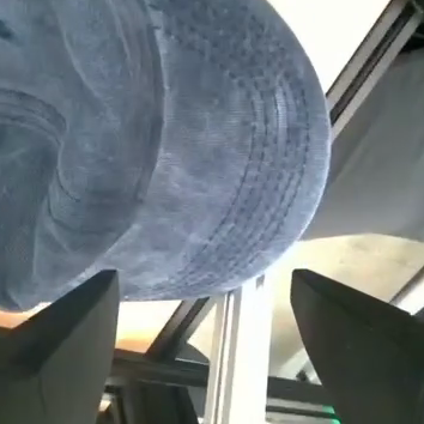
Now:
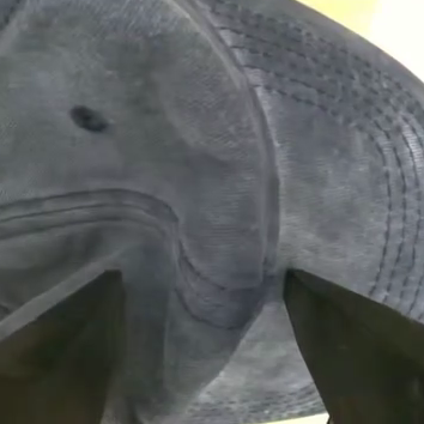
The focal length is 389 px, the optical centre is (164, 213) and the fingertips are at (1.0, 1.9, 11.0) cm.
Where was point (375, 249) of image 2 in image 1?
[231, 189]
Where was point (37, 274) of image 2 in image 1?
out of view
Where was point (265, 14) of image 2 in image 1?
out of view
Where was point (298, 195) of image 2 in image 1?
[178, 135]
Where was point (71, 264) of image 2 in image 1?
out of view
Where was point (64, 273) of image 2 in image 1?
out of view
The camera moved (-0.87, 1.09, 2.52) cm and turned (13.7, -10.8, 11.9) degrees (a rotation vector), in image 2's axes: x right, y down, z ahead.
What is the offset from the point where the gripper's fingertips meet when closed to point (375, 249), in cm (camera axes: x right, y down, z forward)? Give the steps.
Same point in image 1: (231, 189)
Lens distortion: small
Without the rotation = (231, 189) rotated by (-13.7, 10.8, -11.9) degrees = (314, 261)
Shift in x = 314 - 375 = -61 px
Pixels from centre = 314 - 164 = 150 px
Depth = (focal length · move right - pixels from centre · move ahead) / shift = (389 · (-0.87) - 150 · 2.52) / (-61) = (-338.43 - 378) / (-61) = -716.43 / (-61) = 11.7 cm
Right of the camera = (x - centre x) · depth / focal length = (375 - 164) · 11.7 / 389 = 6.3 cm
Down from the camera = (y - centre y) · depth / focal length = (249 - 213) · 11.7 / 389 = 1.1 cm
From the fingertips = (right, down, depth) - fingertips = (6.3, 1.1, 11.7) - (1.0, 1.9, 11.0) = (5.3, -0.8, 0.7) cm
Would closing now pinch that exact spot? no
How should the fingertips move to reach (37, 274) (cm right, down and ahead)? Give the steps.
Same point in image 1: out of view, so can't triangulate
Depth by eye ≈ 11.5 cm
Right of the camera = (x - centre x) · depth / focal length = (37 - 164) · 11.5 / 389 = -3.8 cm
Down from the camera = (y - centre y) · depth / focal length = (274 - 213) · 11.5 / 389 = 1.8 cm
From the fingertips = (right, down, depth) - fingertips = (-3.8, 1.8, 11.5) - (1.0, 1.9, 11.0) = (-4.8, -0.1, 0.5) cm
Would closing now pinch that exact spot? maybe
